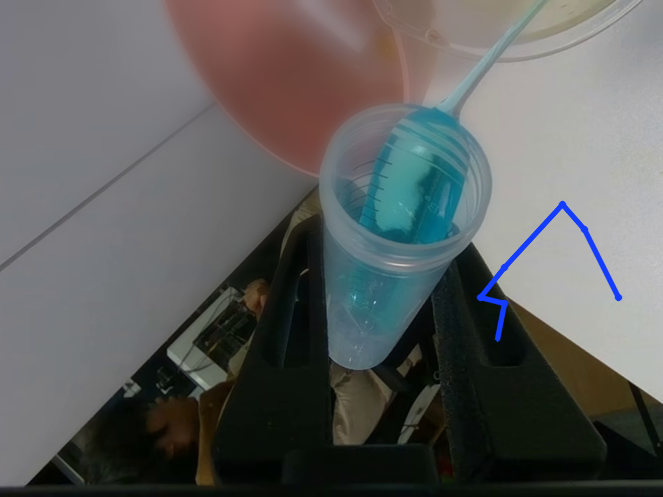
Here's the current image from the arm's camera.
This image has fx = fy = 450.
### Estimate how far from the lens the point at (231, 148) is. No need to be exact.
About 49 cm

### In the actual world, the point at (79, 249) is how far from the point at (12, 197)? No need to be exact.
About 9 cm

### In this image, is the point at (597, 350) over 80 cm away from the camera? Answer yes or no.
No

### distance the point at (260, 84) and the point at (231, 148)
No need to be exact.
About 23 cm

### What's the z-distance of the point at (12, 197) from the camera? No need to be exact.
About 30 cm

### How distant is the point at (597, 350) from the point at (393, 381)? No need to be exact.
About 73 cm

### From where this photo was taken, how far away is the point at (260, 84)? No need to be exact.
About 27 cm

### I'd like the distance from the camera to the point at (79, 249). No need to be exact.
About 38 cm

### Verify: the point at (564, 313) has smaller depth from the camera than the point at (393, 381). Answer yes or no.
Yes

